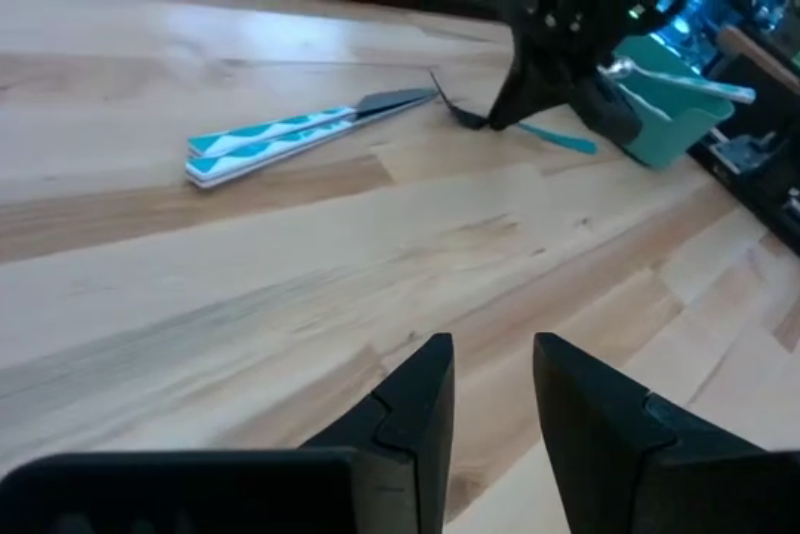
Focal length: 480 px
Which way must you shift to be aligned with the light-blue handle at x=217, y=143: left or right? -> Left.
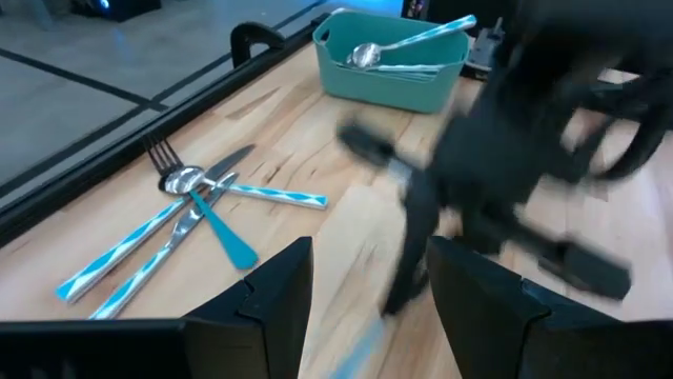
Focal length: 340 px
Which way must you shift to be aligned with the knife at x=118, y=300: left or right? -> Left.
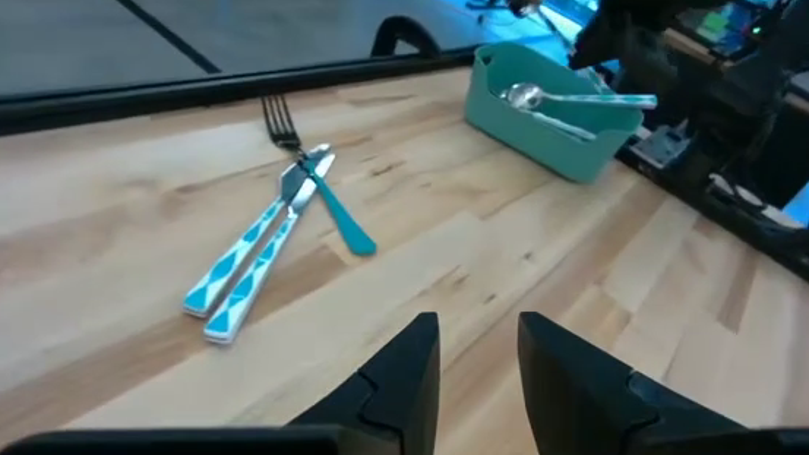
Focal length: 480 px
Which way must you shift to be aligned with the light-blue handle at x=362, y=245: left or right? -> Left.
